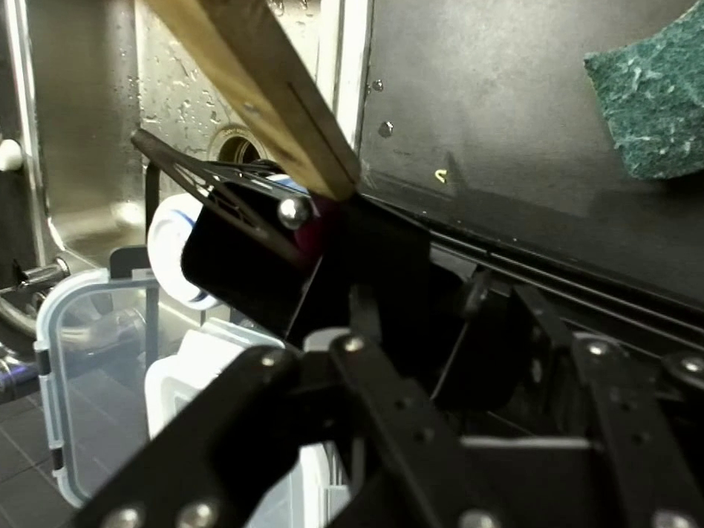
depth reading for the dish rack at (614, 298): 0.269 meters
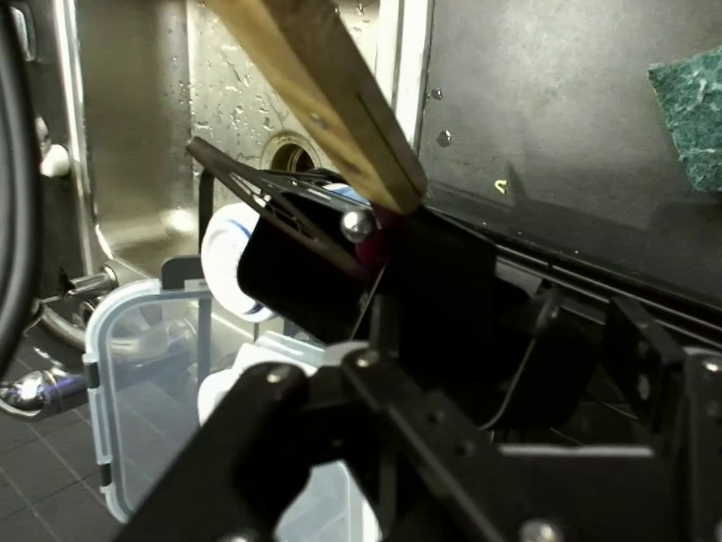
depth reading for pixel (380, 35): 0.394 meters
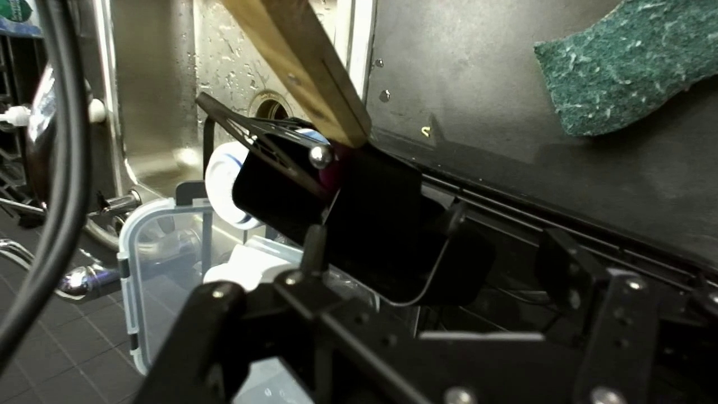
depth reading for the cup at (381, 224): 0.224 meters
